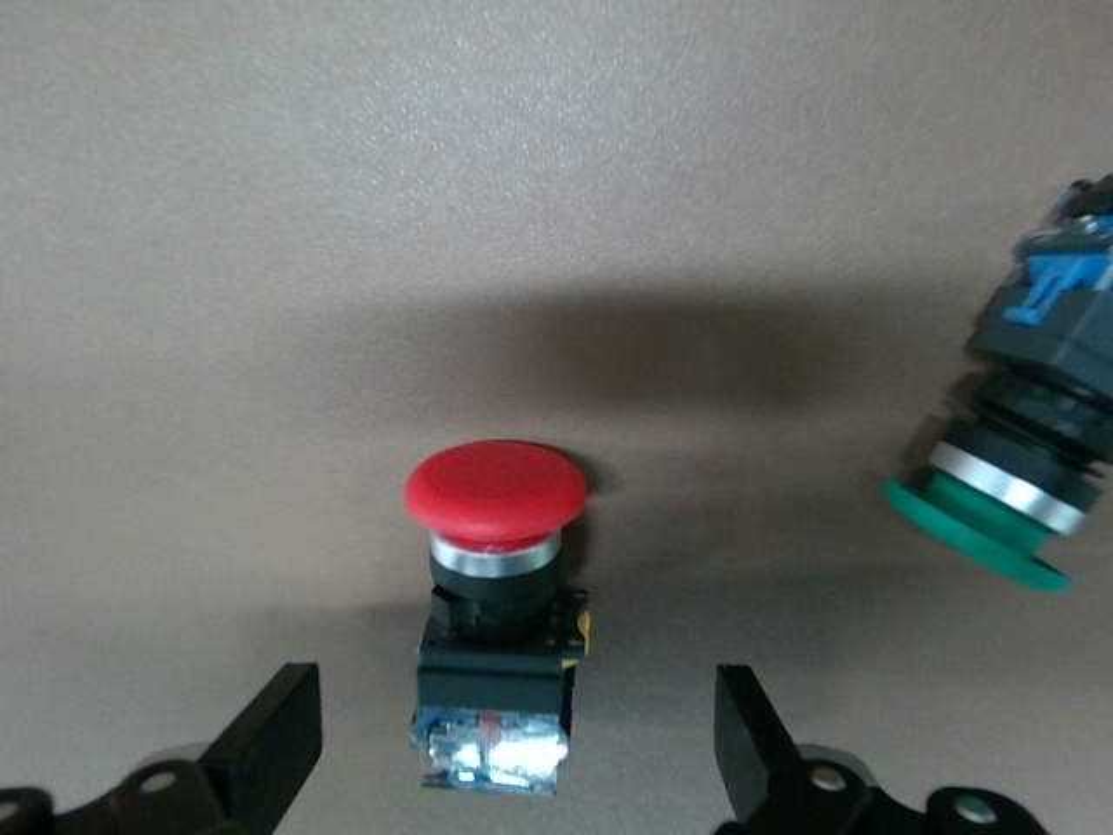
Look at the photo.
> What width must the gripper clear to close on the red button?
3.7 cm.
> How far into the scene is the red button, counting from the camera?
13.3 cm.
